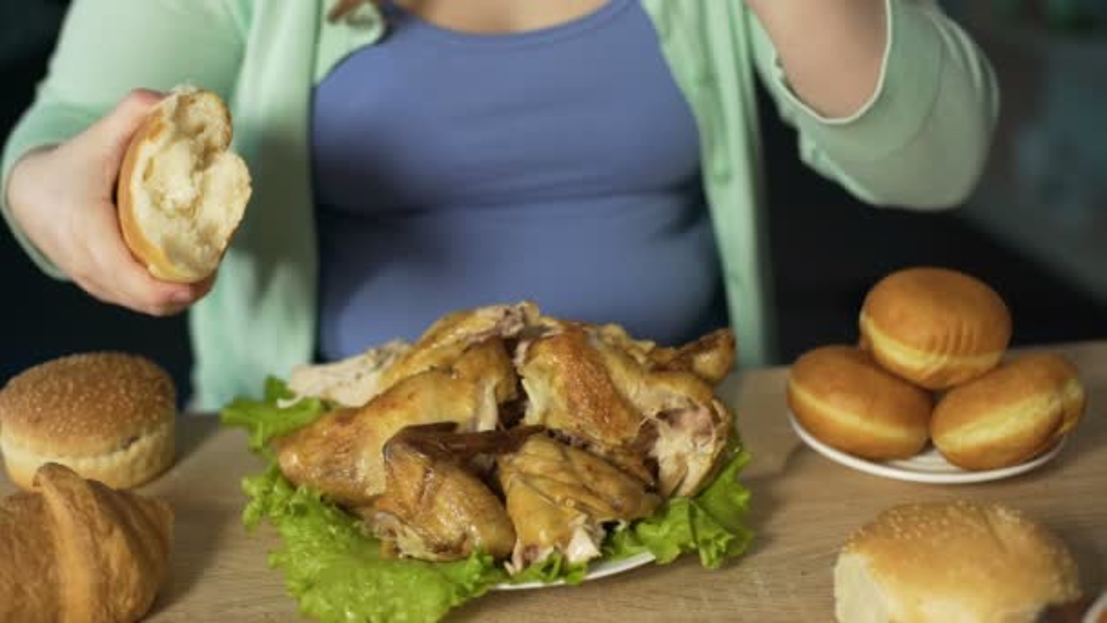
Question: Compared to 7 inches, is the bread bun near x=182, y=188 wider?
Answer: No

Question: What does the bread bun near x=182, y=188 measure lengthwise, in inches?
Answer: 4.2 inches

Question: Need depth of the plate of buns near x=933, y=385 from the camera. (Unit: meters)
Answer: 1.120 meters

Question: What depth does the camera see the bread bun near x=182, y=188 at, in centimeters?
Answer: 106.7 centimeters

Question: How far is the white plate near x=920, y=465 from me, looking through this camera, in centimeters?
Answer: 111.3 centimeters

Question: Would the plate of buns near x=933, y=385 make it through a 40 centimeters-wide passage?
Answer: Yes

